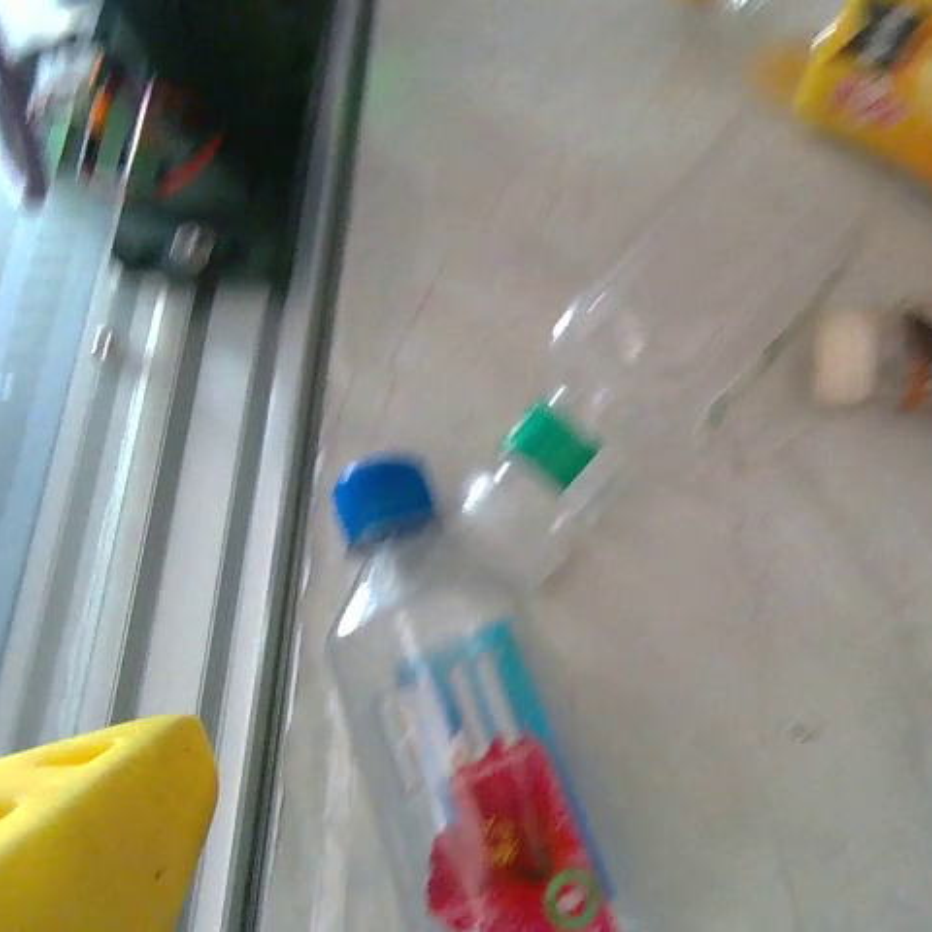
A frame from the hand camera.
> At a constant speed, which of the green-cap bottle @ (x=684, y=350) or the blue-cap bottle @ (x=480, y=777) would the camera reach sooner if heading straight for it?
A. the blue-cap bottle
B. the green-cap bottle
A.
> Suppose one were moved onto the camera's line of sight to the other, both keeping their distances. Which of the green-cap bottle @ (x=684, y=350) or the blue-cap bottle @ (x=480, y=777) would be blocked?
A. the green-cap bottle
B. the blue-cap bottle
A.
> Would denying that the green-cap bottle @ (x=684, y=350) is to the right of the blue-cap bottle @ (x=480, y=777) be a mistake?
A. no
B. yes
B.
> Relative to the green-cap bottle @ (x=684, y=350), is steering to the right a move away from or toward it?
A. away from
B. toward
B.
